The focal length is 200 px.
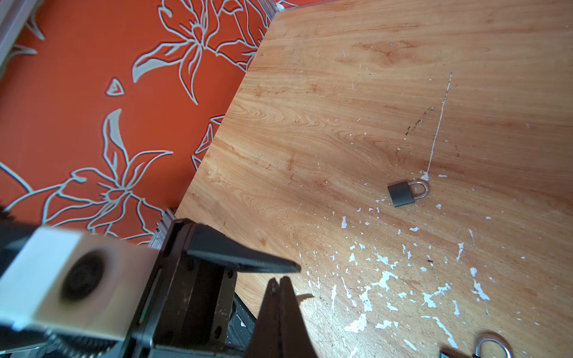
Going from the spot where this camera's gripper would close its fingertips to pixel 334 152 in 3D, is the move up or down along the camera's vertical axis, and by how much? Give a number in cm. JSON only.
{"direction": "up", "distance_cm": 8.9}

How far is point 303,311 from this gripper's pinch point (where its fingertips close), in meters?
0.303

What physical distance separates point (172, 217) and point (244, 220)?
1.004 feet

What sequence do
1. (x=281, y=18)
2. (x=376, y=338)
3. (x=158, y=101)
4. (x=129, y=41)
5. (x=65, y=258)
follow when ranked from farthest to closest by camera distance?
1. (x=281, y=18)
2. (x=158, y=101)
3. (x=129, y=41)
4. (x=376, y=338)
5. (x=65, y=258)

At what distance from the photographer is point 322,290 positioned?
33.5 cm

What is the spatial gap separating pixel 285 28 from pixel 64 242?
2.316 feet

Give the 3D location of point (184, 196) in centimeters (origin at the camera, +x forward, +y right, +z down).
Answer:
(63.9, -30.5, 6.9)

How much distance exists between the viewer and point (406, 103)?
35.4 cm

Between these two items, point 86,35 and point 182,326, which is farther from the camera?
point 86,35

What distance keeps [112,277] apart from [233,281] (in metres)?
0.098

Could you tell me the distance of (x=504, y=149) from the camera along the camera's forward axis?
26.7 cm

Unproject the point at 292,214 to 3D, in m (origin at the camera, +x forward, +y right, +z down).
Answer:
(0.411, 0.024, 0.079)

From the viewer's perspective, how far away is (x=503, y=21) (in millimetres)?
312

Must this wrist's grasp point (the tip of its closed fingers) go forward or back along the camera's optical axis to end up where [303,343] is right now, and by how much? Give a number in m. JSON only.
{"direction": "back", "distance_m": 0.035}

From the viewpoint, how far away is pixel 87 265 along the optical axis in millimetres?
91

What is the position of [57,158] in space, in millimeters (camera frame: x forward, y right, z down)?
(455, -506, -31)

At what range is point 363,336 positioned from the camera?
287 millimetres

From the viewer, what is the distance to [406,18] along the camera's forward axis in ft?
1.330

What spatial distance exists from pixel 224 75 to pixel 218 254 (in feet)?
2.162

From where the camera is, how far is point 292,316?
0.069 meters

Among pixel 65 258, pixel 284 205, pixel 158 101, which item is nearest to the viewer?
pixel 65 258

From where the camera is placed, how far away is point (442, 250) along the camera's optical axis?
0.270 metres

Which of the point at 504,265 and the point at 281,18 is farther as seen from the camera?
the point at 281,18

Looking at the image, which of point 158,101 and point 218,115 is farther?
point 218,115

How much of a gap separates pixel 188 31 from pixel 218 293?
641 millimetres

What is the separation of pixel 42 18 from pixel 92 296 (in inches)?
22.44

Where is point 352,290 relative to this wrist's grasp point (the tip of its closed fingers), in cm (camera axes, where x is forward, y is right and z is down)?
(21.8, 11.4, 12.1)
